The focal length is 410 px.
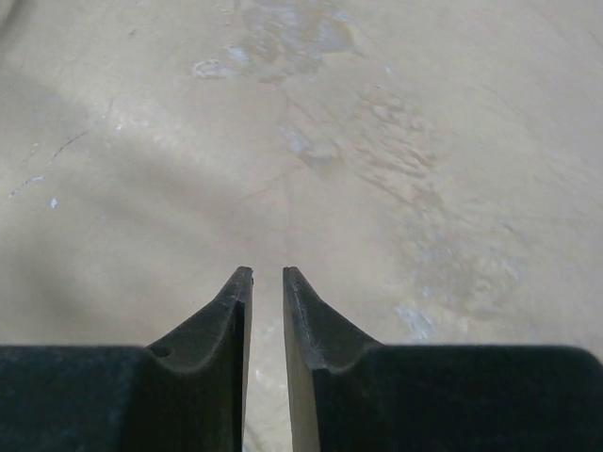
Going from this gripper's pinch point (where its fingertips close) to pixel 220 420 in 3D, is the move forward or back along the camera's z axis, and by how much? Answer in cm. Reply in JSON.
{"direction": "back", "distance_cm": 8.6}

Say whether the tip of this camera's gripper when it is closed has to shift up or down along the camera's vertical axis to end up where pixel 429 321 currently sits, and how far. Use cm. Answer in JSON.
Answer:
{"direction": "down", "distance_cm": 5.2}

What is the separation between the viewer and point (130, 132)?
0.954ft

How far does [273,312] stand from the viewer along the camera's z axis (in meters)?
0.298

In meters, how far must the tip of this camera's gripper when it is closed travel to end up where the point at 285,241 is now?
0.148

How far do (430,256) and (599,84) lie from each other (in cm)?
16.8

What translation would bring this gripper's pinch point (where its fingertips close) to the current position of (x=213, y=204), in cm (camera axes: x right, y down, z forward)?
(-5.2, -3.3, 14.5)

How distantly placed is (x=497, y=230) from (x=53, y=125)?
332 millimetres

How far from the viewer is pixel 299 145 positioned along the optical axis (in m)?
0.295

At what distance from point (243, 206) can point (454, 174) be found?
152 mm

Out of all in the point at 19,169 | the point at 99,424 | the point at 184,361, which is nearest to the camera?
the point at 99,424

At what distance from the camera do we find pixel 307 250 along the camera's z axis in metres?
0.297

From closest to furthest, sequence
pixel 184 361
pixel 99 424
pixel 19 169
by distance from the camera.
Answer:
pixel 99 424 < pixel 184 361 < pixel 19 169

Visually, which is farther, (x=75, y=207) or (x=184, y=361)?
(x=75, y=207)

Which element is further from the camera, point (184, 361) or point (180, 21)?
point (180, 21)

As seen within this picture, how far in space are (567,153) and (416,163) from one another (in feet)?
0.348

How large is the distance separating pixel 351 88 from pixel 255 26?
0.267ft

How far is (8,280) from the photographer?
11.43 inches

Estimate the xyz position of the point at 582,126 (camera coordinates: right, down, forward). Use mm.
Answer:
(197, -70, 302)

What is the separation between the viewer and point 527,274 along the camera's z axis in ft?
0.993

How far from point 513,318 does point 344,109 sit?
0.193 m

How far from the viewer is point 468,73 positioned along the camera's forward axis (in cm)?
29.8

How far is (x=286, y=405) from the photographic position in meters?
0.300

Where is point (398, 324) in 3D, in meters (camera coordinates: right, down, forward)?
(0.069, 0.071, 0.301)

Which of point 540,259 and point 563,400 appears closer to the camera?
point 563,400

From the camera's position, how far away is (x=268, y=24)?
29.2 centimetres

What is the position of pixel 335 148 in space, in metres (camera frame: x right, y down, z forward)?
(0.024, -0.055, 0.296)
